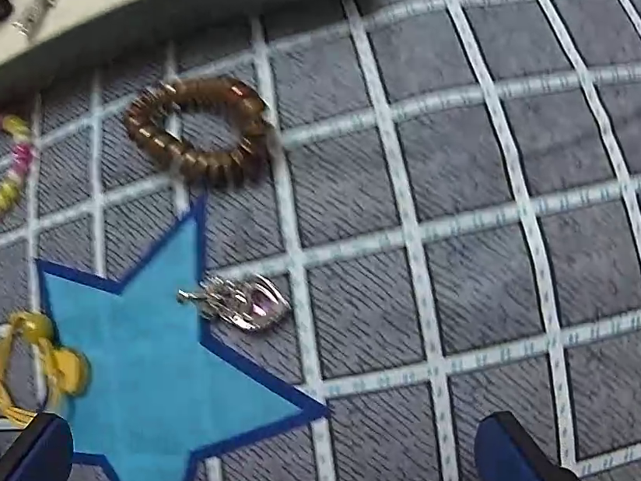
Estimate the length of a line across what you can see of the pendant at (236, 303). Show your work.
Actual size ≈ 3.2 cm
Edge pixels: (198, 304), (289, 303)
Apparent size = √((289 - 198)² + (304 - 303)²) = 91 px
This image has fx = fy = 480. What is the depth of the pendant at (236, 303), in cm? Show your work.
Depth = focal length · actual size / apparent size = 480 · 3.2 / 91 = 16.9 cm
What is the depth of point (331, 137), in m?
0.159
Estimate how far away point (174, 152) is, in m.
0.163
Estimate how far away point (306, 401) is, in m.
0.150
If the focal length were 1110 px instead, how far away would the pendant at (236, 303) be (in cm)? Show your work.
Depth = focal length · actual size / apparent size = 1110 · 3.2 / 91 = 39.0 cm
